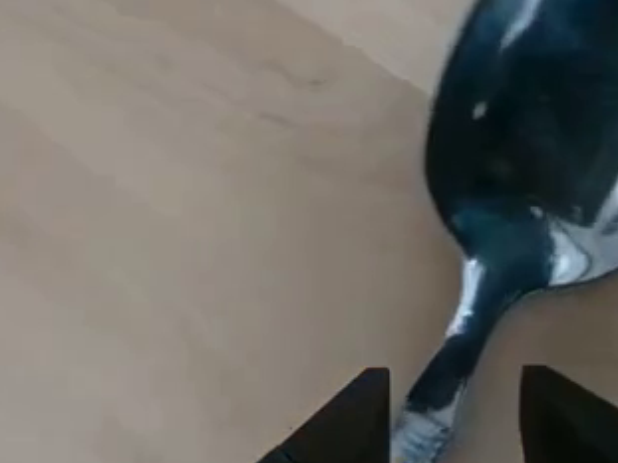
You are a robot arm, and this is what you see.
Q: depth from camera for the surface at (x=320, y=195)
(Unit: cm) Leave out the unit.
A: 12.1
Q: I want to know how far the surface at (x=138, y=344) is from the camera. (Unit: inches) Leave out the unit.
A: 5.6
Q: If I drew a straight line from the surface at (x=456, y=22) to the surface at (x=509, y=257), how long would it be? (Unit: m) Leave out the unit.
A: 0.040
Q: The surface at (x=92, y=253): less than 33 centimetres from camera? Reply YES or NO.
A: YES.
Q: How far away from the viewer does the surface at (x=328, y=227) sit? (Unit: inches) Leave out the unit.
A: 4.8
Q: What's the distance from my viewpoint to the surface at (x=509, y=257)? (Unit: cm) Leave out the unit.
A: 10.4
